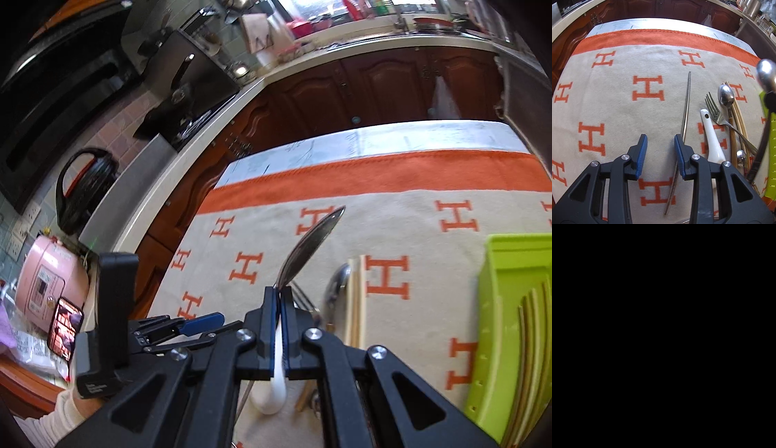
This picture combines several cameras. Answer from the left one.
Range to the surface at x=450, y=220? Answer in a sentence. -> The estimated depth of the surface at x=450, y=220 from the camera is 16.6 cm.
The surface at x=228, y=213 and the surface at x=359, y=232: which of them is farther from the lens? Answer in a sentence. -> Ranking the surface at x=228, y=213 and the surface at x=359, y=232 by depth, the farther comes out as the surface at x=228, y=213.
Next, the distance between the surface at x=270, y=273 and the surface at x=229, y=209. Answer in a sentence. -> The distance from the surface at x=270, y=273 to the surface at x=229, y=209 is 17.7 cm.
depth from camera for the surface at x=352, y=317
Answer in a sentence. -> The distance from the camera to the surface at x=352, y=317 comes out to 17.3 cm.
